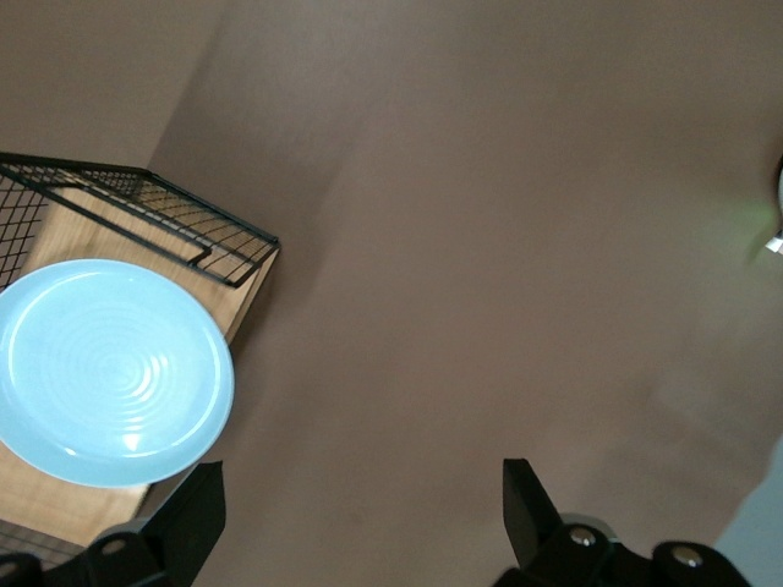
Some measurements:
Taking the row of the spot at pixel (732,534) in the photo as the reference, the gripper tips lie above it.
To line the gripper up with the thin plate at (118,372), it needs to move 198mm to the left.
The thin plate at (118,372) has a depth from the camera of 358mm.
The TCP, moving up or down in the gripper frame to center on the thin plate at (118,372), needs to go 21mm down.
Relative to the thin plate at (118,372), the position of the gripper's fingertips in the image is lower.
